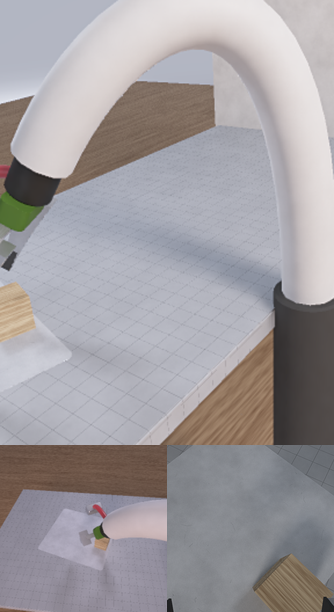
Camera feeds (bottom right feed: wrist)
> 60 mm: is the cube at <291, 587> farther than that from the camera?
Yes
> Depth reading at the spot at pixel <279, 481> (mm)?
Roughly 222 mm
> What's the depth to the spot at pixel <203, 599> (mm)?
Roughly 173 mm
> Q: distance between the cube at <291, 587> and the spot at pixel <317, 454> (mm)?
Roughly 210 mm
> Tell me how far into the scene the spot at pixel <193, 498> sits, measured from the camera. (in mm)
Roughly 210 mm
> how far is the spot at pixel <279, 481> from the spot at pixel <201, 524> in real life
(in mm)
Roughly 128 mm
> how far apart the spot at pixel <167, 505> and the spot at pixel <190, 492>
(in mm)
Roughly 35 mm
